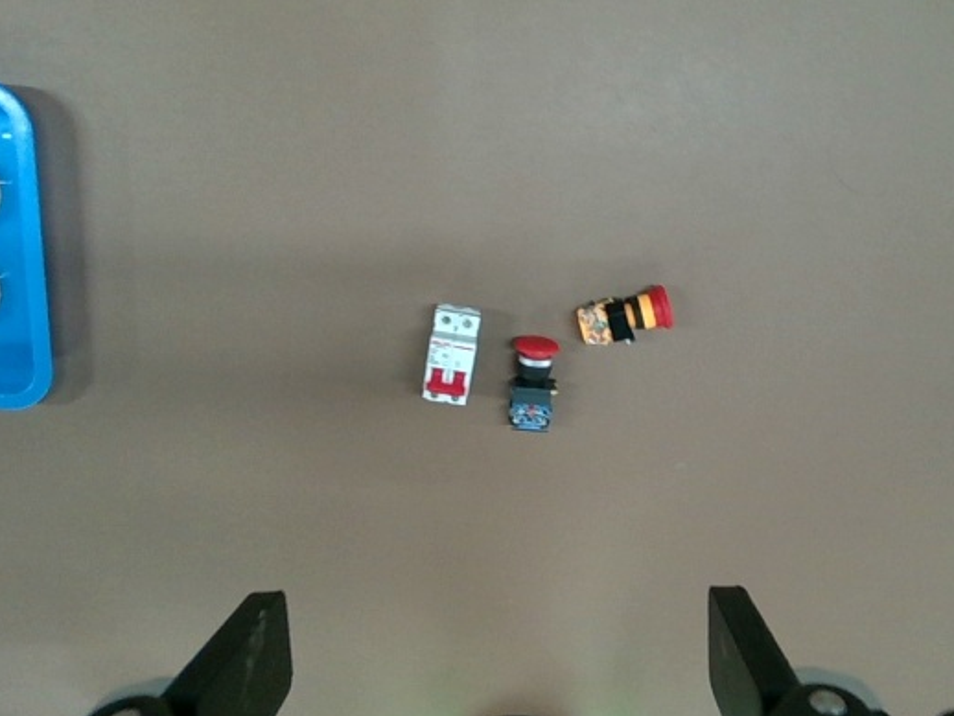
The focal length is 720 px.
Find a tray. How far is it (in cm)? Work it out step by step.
Location: (8, 392)
Endpoints: (2, 87), (2, 407)
Apparent size = 407 - 87 = 320 px
True size ≈ 25.8 cm
Distance from the camera = focal length · true size / apparent size = 720 · 25.8 / 320 = 58.0 cm
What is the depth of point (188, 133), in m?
0.570
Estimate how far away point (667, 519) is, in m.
0.668
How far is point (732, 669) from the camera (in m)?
0.129
